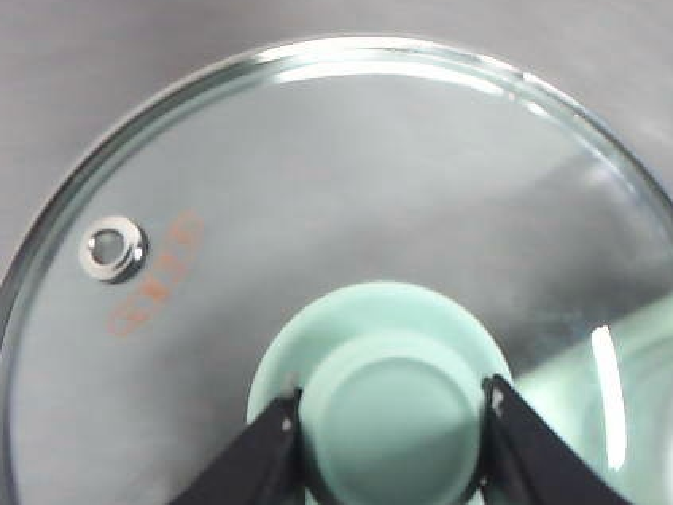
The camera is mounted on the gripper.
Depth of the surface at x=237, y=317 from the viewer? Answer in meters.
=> Maybe 0.144m.
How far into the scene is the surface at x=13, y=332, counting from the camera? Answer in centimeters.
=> Estimated at 14.5cm.
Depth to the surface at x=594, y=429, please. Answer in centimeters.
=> I'd say 14.5cm.
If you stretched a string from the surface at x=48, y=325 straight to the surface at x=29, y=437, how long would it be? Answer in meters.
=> Roughly 0.022m.
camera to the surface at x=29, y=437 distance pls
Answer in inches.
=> 5.7in or so.
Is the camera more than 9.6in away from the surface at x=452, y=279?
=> Nope
